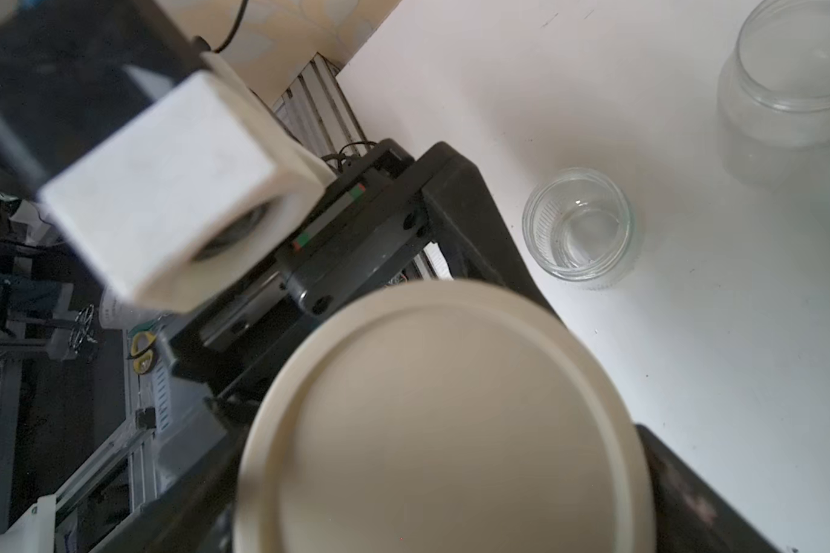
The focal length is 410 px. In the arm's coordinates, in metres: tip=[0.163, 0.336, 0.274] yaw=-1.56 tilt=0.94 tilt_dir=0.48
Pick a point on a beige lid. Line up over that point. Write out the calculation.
Beige lid: pixel (440, 462)
Where the gripper would land: (618, 398)
Error right in the picture ≈ 0.010 m, after correcting for the viewing angle (in raw pixels, the point is left of the landing spot)
Error up in the picture ≈ 0.001 m
Picture right, in the arm's axes = (cos(yaw), sin(yaw)) = (cos(-1.56), sin(-1.56)) = (0.011, -1.000)
Picture up, in the arm's axes = (-sin(yaw), cos(yaw)) = (1.000, 0.011)
Move = error right × picture right + error up × picture up = 0.010 × (0.011, -1.000) + 0.001 × (1.000, 0.011) = (0.001, -0.010) m
Goal = tip + move = (0.163, 0.336) + (0.001, -0.010) = (0.164, 0.326) m
Length of the move = √(0.001² + (-0.010)²) = 0.010 m
Already lined up (within 0.02 m)? 0.010 < 0.02, so yes
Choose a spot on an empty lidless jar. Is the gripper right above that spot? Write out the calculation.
Empty lidless jar: pixel (818, 66)
Where the gripper would land: (618, 398)
Error right in the picture ≈ 0.128 m
Error up in the picture ≈ 0.148 m
Picture right, in the arm's axes = (cos(yaw), sin(yaw)) = (cos(-1.56), sin(-1.56)) = (0.011, -1.000)
Picture up, in the arm's axes = (-sin(yaw), cos(yaw)) = (1.000, 0.011)
Move = error right × picture right + error up × picture up = 0.128 × (0.011, -1.000) + 0.148 × (1.000, 0.011) = (0.149, -0.126) m
Goal = tip + move = (0.163, 0.336) + (0.149, -0.126) = (0.312, 0.210) m
Length of the move = √(0.149² + (-0.126)²) = 0.195 m
Lined up (within 0.02 m)? 0.195 ≥ 0.02, so no
